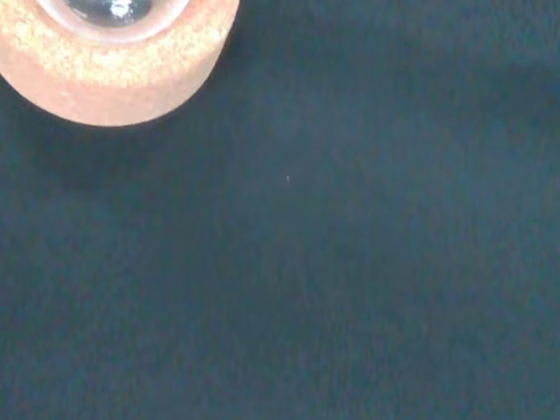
<question>Along the viewing direction, how far away is pixel x=11, y=378?</question>
<answer>Approximately 22.7 centimetres.</answer>
<question>how far away is pixel x=259, y=109 from the camera in this shot</question>
<answer>Looks like 26.9 centimetres.</answer>
<question>Distance from camera to pixel x=377, y=384: does it exceed 50 centimetres?</question>
<answer>no</answer>
